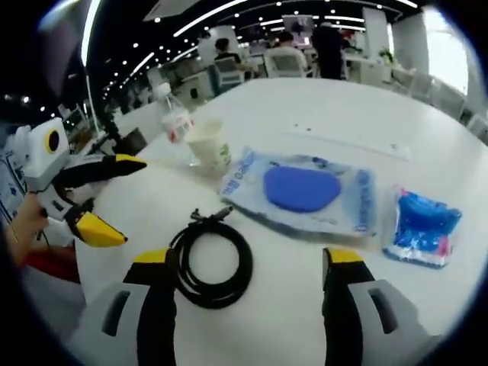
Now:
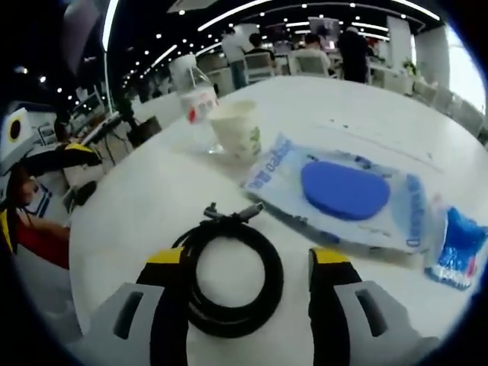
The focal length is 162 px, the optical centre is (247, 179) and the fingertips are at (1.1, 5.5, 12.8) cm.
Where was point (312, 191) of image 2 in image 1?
[272, 193]
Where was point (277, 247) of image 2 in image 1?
[247, 237]
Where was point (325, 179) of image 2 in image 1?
[283, 182]
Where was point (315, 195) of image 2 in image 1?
[274, 196]
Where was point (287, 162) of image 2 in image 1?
[252, 171]
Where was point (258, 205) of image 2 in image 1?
[229, 207]
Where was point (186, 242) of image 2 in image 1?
[179, 241]
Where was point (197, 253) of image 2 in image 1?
[188, 248]
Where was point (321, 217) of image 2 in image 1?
[278, 212]
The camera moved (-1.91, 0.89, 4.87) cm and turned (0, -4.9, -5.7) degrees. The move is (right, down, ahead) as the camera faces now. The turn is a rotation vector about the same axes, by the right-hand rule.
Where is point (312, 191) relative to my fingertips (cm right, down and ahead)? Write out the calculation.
Match in image 1: (272, 193)
Lens distortion: too large to triangulate
Estimated depth ≈ 15.6 cm
Right of the camera ≈ 6.6 cm
Down from the camera ≈ 1.2 cm
Offset = (right, down, depth) − fingertips = (6.6, 1.2, 15.6) − (1.1, 5.5, 12.8) = (5.5, -4.3, 2.8) cm
Between the fingers? no
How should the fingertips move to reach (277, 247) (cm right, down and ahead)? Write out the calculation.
Match in image 1: (247, 237)
Lens distortion: too large to triangulate
Estimated depth ≈ 13.5 cm
Right of the camera ≈ 2.7 cm
Down from the camera ≈ 6.1 cm
Offset = (right, down, depth) − fingertips = (2.7, 6.1, 13.5) − (1.1, 5.5, 12.8) = (1.6, 0.6, 0.7) cm
Between the fingers? maybe
